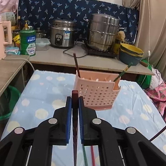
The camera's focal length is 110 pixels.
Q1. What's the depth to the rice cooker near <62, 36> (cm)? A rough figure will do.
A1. around 89 centimetres

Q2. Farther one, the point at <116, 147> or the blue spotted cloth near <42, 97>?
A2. the blue spotted cloth near <42, 97>

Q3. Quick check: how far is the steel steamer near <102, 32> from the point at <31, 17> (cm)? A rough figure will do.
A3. around 84 centimetres

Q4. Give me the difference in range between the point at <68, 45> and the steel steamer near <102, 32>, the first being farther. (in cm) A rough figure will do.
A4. around 14 centimetres

